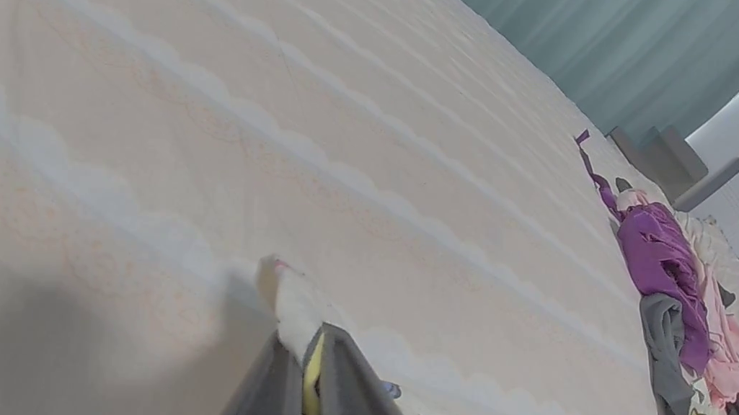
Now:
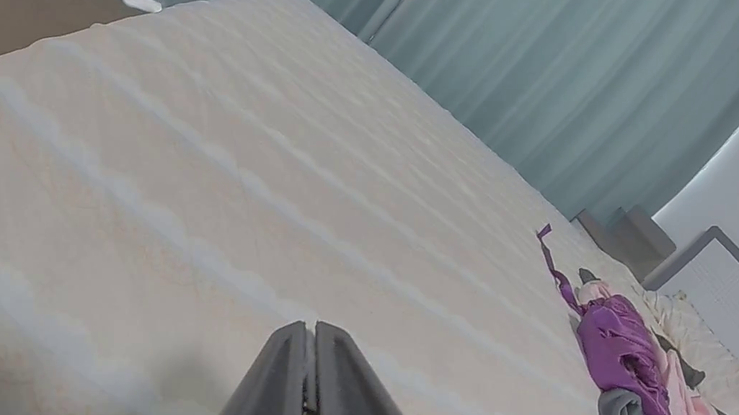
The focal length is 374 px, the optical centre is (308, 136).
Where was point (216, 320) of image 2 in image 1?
[267, 176]
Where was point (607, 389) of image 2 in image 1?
[648, 293]
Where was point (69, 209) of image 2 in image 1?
[103, 68]
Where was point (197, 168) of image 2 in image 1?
[236, 37]
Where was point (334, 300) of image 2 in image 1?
[385, 168]
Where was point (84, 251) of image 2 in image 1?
[121, 106]
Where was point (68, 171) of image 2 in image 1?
[99, 34]
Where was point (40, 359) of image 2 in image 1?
[74, 213]
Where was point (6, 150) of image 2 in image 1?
[32, 18]
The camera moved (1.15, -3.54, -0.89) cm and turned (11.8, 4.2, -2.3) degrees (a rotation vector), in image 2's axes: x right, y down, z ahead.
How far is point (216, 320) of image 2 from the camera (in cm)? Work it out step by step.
In image 1: (267, 176)
Lens distortion: too large to triangulate
Depth ≈ 15.4 cm
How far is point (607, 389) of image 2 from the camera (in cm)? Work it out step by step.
In image 1: (648, 293)
Lens distortion: too large to triangulate
Depth ≈ 31.5 cm
